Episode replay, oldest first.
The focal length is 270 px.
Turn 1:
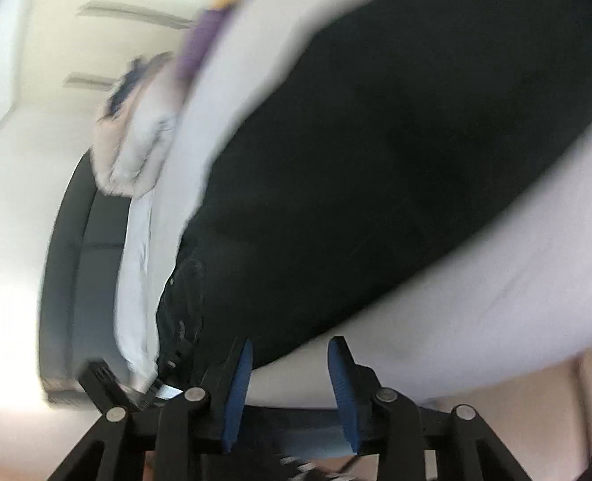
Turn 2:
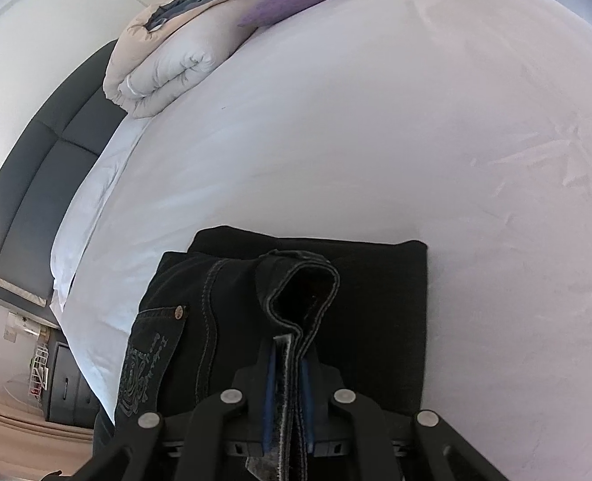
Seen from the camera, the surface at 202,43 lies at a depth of sixty-eight centimetres.
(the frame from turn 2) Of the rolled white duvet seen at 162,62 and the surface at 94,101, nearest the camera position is the rolled white duvet seen at 162,62.
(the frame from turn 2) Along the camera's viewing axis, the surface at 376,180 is eighteen centimetres out.
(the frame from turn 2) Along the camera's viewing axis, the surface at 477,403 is nine centimetres out.
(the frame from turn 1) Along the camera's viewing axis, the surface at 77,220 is one hundred thirty-two centimetres out.
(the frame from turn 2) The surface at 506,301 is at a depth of ten centimetres.
